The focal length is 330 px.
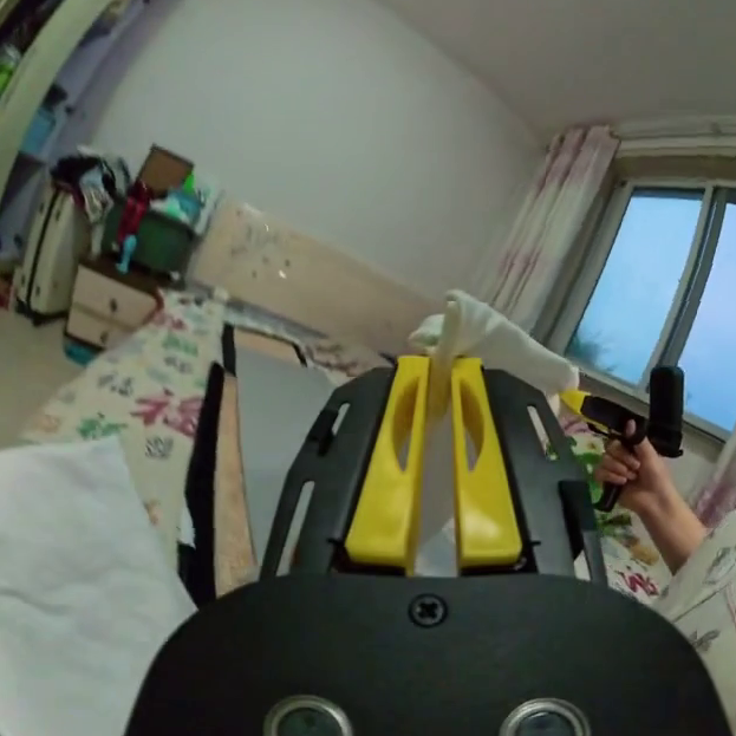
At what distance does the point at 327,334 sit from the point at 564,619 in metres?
3.259

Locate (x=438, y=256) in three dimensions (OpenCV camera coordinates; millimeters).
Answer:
(724, -1172, 3318)

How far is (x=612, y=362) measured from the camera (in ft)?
7.747

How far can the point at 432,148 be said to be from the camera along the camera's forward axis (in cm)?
279.5

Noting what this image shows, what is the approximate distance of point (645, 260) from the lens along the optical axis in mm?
2206

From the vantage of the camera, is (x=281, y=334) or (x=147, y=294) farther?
(x=281, y=334)

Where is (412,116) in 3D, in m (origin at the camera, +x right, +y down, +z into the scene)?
(0.323, -2.394, 2.601)

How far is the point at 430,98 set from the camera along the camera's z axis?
2.548m

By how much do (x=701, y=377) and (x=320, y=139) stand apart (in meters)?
3.671

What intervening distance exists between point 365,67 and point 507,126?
1706 millimetres

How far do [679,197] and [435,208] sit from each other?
2.475m

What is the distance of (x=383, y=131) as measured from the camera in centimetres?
261.1

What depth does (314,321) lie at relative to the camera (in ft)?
10.496

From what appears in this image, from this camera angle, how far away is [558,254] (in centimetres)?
259.6

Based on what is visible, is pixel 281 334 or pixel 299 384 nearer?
pixel 299 384

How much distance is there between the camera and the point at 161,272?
2.327 meters

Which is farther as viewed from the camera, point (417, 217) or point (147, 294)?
point (417, 217)

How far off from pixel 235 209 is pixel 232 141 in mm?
597

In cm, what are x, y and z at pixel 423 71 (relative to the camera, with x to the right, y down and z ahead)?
(38.7, -286.7, 240.3)

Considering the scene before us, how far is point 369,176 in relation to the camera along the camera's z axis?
277.2 cm

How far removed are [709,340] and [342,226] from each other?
10.741 feet
